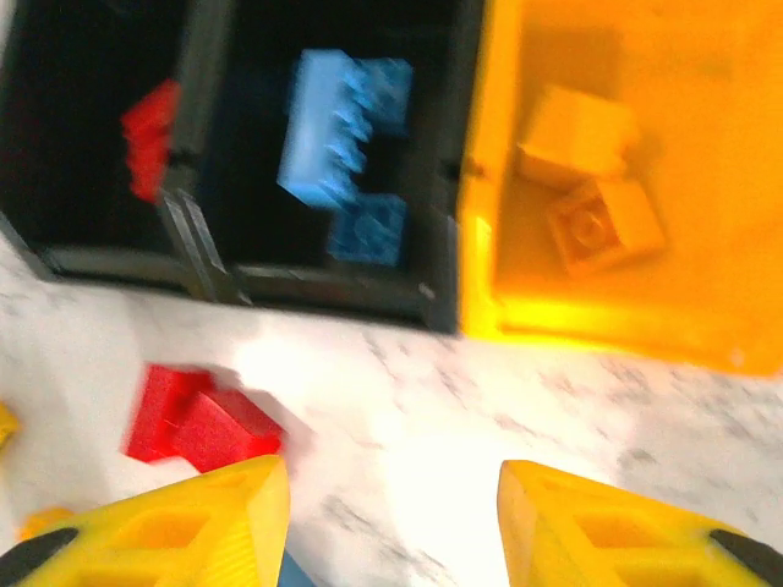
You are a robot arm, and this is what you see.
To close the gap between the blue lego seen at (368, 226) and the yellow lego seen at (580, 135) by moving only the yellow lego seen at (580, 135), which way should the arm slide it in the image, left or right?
Left.
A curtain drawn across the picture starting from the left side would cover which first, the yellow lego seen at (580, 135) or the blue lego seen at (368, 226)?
The blue lego.
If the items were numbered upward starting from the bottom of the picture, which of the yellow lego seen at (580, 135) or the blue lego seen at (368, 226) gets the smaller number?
The blue lego.
